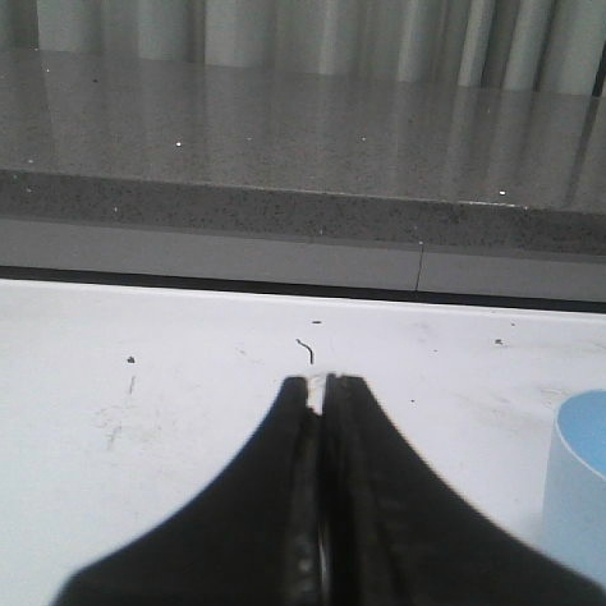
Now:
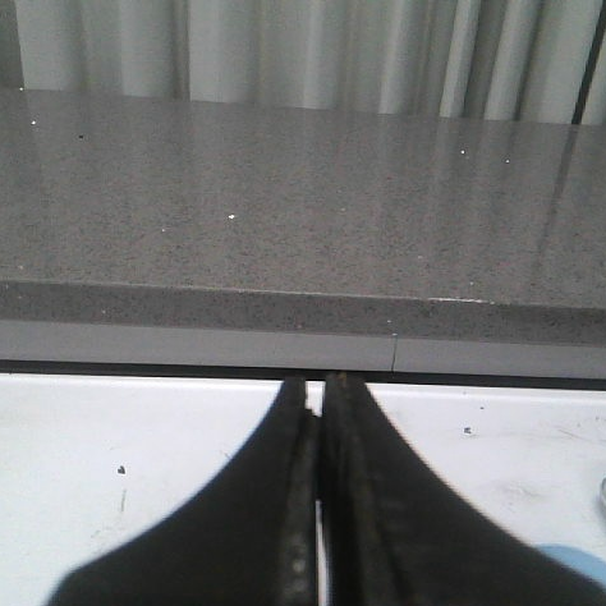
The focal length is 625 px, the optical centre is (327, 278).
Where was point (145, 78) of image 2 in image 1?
[160, 41]
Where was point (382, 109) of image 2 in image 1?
[400, 77]
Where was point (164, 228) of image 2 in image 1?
[179, 143]
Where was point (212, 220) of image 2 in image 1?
[229, 140]
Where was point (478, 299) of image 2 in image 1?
[511, 204]
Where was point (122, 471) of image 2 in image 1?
[131, 360]
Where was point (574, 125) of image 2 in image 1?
[595, 97]
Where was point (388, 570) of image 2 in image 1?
on the gripper
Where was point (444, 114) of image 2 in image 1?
[462, 84]
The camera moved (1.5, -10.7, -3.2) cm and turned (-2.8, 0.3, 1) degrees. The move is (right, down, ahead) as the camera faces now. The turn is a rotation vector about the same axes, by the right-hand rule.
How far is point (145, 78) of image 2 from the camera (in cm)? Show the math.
Same point in image 1: (160, 41)
Lens distortion: small
With the camera's turn undone = (160, 41) rotated by (2.8, -0.3, -1) degrees = (149, 8)
Parallax in y = 8 − 78 = -70 px
Pixels from centre = 8 − 278 = -270 px
Depth = (focal length × move down − pixels from centre × move ahead) ÷ parallax = (625 × (-10.7) − (-270) × (-3.2)) ÷ (-70) = (-6687.5 − 864) ÷ (-70) = -7551.5 ÷ (-70) = 107.9 cm
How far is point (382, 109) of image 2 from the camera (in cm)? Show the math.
Same point in image 1: (400, 77)
Lens distortion: small
With the camera's turn undone = (400, 77) rotated by (2.8, -0.3, -1) degrees = (394, 42)
Parallax in y = 42 − 109 = -67 px
Pixels from centre = 42 − 278 = -236 px
Depth = (focal length × move down − pixels from centre × move ahead) ÷ parallax = (625 × (-10.7) − (-236) × (-3.2)) ÷ (-67) = (-6687.5 − 755.2) ÷ (-67) = -7442.7 ÷ (-67) = 111.1 cm
